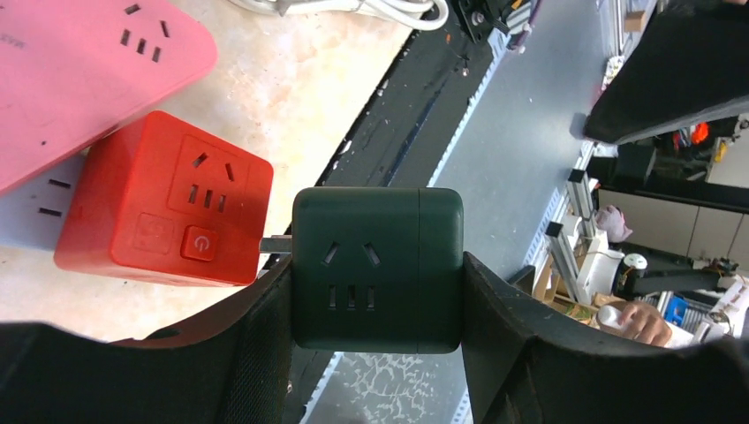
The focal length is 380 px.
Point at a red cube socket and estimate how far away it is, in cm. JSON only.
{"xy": [163, 212], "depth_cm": 13.9}
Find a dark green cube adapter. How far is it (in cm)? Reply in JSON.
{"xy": [376, 268], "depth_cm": 12.3}
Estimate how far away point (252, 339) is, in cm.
8.7
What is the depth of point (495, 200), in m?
0.540
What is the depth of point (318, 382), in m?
0.350
